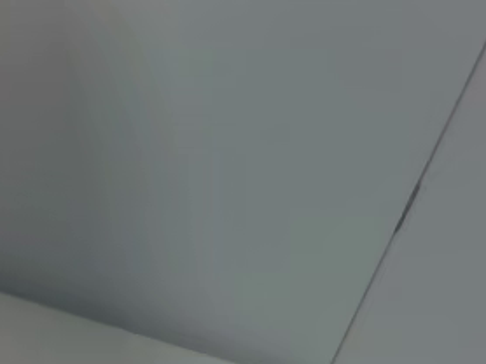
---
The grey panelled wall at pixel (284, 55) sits 858 mm from the camera.
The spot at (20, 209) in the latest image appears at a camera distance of 819 mm.
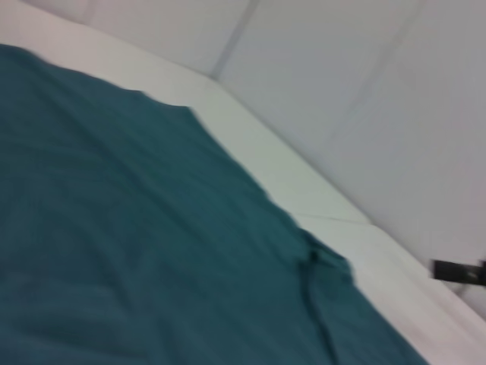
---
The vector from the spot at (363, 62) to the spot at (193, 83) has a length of 375 mm.
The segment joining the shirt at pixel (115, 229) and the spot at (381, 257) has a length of 511 mm.
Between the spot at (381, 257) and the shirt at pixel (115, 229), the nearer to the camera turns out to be the shirt at pixel (115, 229).
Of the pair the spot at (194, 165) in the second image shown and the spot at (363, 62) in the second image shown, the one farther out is the spot at (363, 62) in the second image shown.
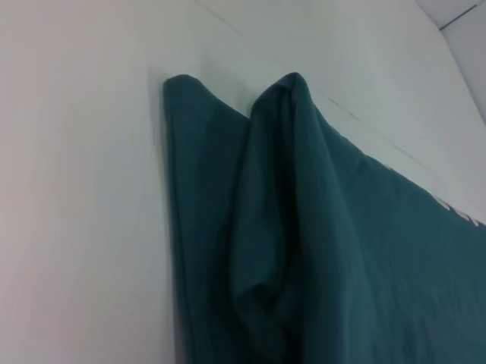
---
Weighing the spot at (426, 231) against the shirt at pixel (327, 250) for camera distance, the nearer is the shirt at pixel (327, 250).
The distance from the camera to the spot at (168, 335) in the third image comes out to 192 mm.
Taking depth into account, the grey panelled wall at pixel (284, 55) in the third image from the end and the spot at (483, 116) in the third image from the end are 194 mm apart.
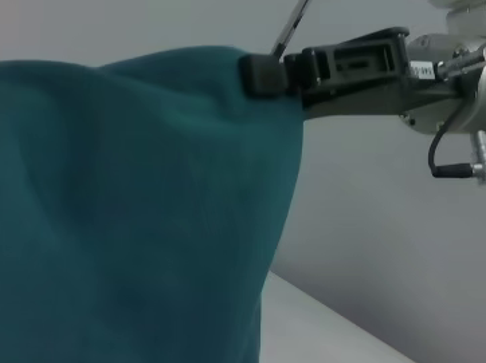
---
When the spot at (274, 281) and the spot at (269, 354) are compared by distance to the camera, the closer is the spot at (269, 354).
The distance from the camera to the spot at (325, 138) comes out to 816 mm.
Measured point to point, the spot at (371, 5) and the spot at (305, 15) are 63 mm apart.
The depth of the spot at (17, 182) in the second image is 375 mm.
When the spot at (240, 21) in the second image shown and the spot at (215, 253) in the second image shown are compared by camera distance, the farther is the spot at (240, 21) in the second image shown.
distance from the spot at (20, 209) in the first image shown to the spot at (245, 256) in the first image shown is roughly 195 mm
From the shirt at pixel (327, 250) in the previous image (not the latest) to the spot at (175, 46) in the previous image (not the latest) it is 163 mm.
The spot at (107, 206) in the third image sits 201 mm from the camera.
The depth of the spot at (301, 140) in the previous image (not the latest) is 259 mm.
